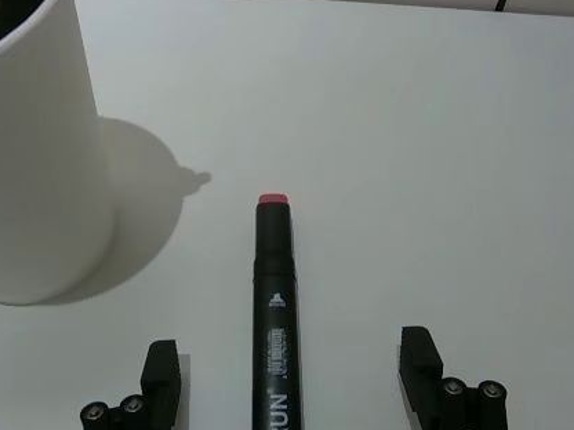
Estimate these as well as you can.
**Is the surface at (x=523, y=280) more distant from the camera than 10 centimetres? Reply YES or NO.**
YES.

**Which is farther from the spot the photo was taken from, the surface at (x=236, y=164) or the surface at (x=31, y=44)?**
The surface at (x=236, y=164).

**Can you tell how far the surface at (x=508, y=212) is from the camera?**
About 23.2 centimetres.

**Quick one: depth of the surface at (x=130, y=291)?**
About 20.6 centimetres.

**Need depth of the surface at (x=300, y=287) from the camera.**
About 21.1 centimetres.

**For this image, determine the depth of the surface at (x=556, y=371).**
About 19.7 centimetres.

